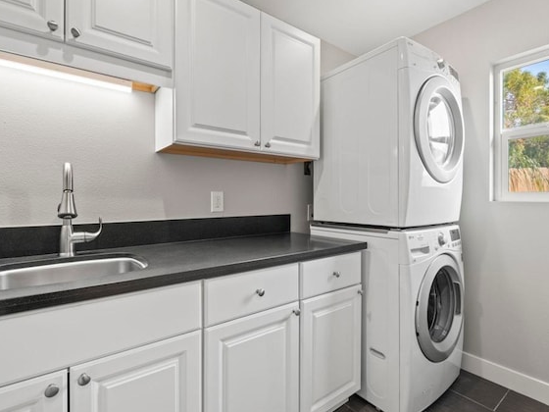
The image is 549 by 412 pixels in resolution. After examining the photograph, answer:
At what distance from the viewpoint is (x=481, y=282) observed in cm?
205

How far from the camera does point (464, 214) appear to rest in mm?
2125

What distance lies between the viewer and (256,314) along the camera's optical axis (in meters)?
1.29

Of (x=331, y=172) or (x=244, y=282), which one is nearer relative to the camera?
(x=244, y=282)

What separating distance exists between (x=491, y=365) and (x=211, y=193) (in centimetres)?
215

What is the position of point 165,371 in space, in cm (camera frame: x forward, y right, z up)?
(105, -38, -58)

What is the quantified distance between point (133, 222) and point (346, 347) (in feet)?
4.38

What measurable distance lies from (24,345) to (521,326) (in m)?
2.48

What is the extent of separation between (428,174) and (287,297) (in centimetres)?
103

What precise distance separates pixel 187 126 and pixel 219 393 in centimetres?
116

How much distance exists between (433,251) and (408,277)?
27cm

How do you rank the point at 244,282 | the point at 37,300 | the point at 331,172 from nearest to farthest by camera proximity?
the point at 37,300 → the point at 244,282 → the point at 331,172

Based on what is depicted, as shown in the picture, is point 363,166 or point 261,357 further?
point 363,166

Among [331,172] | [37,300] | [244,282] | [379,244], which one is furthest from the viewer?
[331,172]

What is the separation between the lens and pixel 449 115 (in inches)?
73.6

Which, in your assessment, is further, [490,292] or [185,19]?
[490,292]

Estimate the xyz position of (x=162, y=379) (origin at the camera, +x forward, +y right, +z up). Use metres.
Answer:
(1.04, -0.39, -0.60)

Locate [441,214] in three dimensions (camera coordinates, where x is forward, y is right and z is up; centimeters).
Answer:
(178, 99, -5)

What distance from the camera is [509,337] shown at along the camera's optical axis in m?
1.92

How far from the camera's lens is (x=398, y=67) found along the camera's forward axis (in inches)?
61.7

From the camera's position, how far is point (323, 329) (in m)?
1.53

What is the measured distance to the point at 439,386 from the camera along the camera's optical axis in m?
1.75

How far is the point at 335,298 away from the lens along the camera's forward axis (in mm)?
1588
